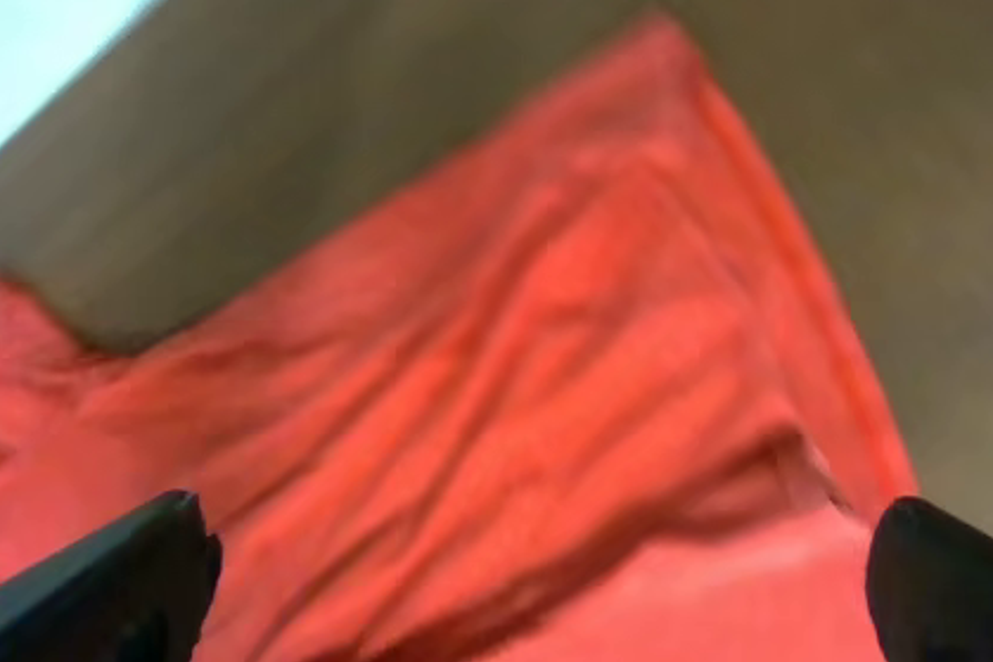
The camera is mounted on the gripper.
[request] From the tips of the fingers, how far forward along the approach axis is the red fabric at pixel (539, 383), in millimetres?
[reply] 235 millimetres.
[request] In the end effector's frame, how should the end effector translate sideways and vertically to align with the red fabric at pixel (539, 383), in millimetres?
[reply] Left: 2 millimetres, down: 137 millimetres.
